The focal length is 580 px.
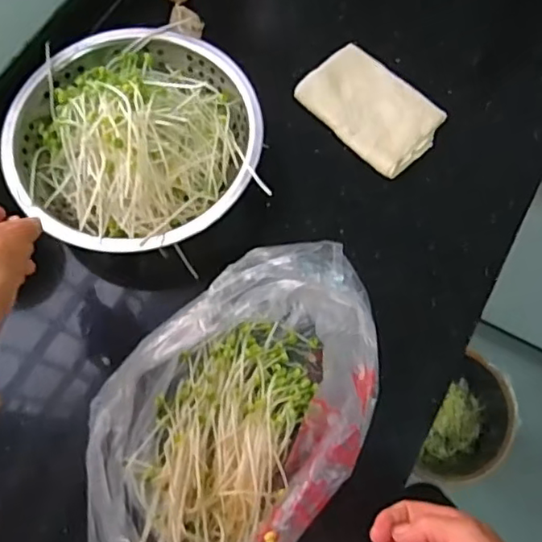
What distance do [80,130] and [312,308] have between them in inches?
11.80

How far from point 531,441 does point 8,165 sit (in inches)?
51.05

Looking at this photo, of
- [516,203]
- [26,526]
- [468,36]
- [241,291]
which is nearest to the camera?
[241,291]

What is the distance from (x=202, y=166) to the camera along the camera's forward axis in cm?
65.9

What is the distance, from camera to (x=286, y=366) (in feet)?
1.966

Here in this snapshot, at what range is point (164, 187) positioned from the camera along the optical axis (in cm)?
61.0

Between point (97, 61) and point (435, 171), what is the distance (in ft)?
1.384

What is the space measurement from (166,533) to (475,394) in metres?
0.850

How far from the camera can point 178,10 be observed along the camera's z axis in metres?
0.721

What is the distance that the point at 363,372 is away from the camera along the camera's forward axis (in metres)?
0.490

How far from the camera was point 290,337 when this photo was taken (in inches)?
24.29

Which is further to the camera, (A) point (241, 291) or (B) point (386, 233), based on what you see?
(B) point (386, 233)

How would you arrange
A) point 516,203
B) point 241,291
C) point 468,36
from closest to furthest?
point 241,291 < point 516,203 < point 468,36

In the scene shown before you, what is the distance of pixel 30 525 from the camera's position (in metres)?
0.577

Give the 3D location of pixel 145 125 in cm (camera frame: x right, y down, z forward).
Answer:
(-12.4, -14.8, 59.6)

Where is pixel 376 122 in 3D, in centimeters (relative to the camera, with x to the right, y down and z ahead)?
(13.0, -18.1, 68.6)

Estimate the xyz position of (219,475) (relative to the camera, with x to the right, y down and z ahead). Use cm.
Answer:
(-4.6, 19.1, 55.9)

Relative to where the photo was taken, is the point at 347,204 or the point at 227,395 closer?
the point at 227,395

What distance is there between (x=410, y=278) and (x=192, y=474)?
0.993 ft

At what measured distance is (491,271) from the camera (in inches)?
24.86

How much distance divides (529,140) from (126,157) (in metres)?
0.473

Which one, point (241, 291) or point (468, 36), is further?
point (468, 36)

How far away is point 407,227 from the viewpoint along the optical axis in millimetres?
653
